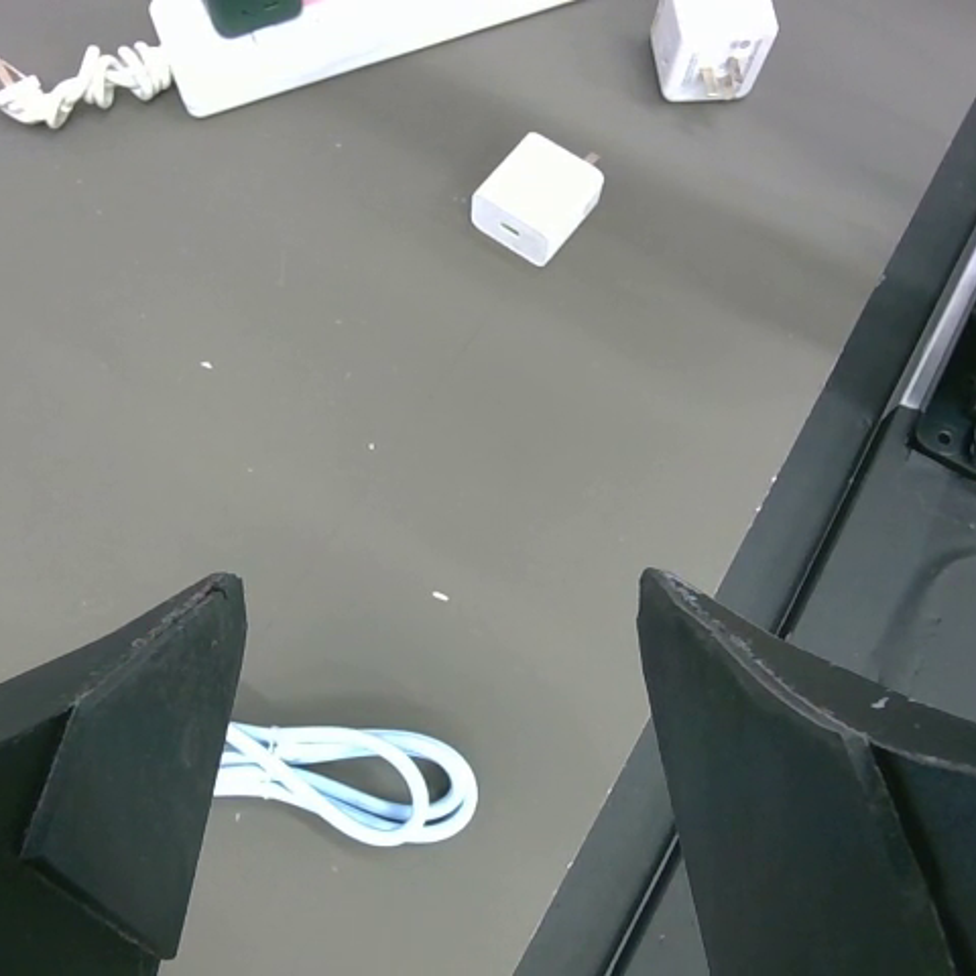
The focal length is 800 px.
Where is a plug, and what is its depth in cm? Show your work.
Pixel: (710, 41)
Edge pixels: (653, 50), (769, 50)
Span in pixels = 769 - 653 = 116 px
Real span: about 6.9 cm
Depth = focal length * real span / span in pixels = 800 * 6.9 / 116 = 47.6 cm
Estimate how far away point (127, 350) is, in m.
0.45
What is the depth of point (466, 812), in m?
0.36
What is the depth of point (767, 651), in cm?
10.1
